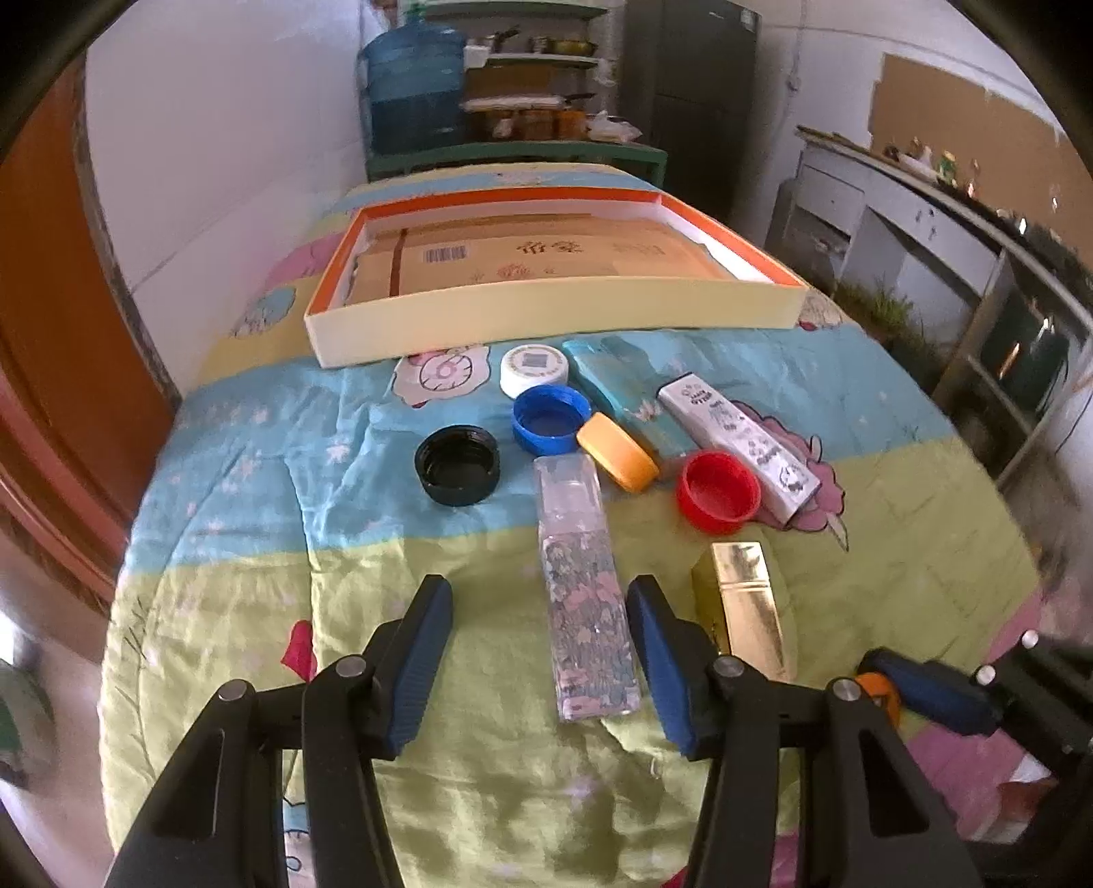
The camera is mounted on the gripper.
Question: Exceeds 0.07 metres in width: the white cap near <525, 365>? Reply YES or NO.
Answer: NO

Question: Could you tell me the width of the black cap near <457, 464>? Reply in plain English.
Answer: A gripper closing on the black cap near <457, 464> needs an opening of about 0.030 metres.

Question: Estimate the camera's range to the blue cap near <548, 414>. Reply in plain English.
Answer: The distance from the camera to the blue cap near <548, 414> is 0.168 metres.

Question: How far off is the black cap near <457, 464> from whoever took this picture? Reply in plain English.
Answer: The z-distance from the camera to the black cap near <457, 464> is 0.149 metres.

